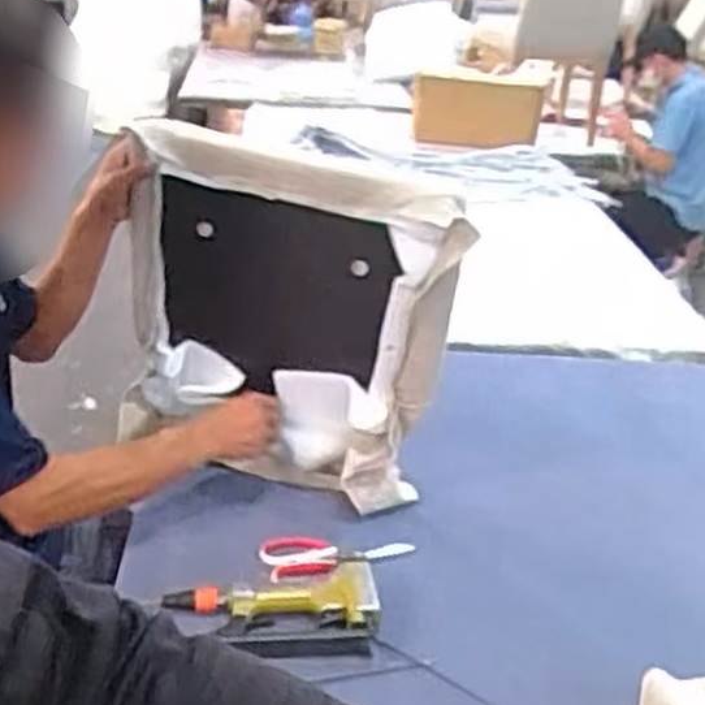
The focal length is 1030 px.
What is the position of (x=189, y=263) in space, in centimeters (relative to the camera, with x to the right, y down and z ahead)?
(-22.5, -12.3, 139.7)

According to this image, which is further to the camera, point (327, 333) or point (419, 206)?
point (327, 333)

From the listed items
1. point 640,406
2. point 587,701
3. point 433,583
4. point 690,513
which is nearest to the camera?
point 587,701

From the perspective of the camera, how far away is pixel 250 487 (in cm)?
146.3

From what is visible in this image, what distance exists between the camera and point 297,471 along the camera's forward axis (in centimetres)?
146.4

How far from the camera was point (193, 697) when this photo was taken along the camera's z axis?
1.125 feet

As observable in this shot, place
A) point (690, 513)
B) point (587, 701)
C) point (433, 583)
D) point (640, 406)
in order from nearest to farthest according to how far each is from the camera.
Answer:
point (587, 701), point (433, 583), point (690, 513), point (640, 406)

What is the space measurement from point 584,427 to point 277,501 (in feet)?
1.762

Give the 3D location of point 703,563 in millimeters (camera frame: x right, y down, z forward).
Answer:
(449, 271, 1363)

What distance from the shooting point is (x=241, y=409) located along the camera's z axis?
4.414 feet

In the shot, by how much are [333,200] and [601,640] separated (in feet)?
2.013

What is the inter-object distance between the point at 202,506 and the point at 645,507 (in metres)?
0.623

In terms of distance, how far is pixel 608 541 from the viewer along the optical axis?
4.580ft

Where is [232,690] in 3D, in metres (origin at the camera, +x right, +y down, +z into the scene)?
(-0.041, 0.114, 0.347)

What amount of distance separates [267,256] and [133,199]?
211 millimetres

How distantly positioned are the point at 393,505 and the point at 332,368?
0.681ft

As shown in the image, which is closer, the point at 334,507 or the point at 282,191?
the point at 282,191

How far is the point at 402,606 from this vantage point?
1.282 meters

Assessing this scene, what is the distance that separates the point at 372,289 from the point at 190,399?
1.073 feet

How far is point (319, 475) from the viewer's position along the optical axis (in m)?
1.446

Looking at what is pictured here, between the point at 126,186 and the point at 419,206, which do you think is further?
the point at 126,186

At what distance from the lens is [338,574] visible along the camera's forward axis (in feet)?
4.096

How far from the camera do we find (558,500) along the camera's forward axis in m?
1.477
